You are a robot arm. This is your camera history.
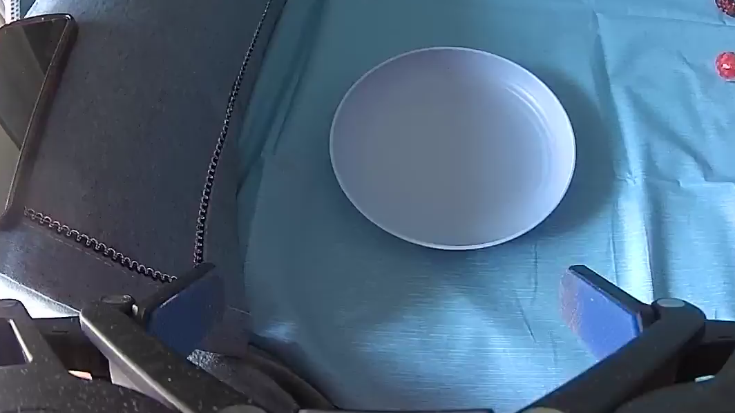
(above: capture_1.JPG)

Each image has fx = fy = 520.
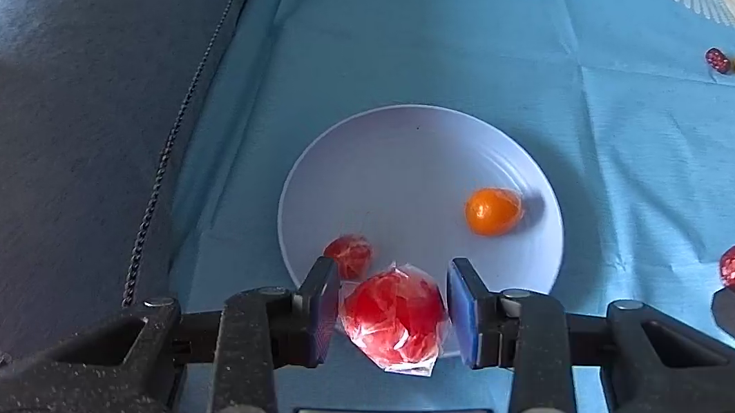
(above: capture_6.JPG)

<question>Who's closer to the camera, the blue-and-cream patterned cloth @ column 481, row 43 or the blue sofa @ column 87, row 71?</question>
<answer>the blue sofa</answer>
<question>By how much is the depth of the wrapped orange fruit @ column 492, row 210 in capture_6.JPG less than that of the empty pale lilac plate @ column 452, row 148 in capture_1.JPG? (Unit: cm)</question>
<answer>7.5 cm</answer>
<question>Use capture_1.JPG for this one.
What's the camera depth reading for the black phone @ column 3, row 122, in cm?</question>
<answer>~24.8 cm</answer>
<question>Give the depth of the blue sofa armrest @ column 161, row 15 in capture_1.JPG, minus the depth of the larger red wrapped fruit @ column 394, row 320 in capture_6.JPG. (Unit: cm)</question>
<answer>21.3 cm</answer>
